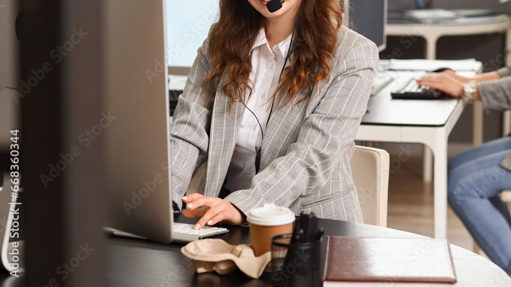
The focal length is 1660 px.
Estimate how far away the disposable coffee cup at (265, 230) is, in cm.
429.5
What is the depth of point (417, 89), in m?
6.26
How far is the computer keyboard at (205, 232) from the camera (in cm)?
455.7
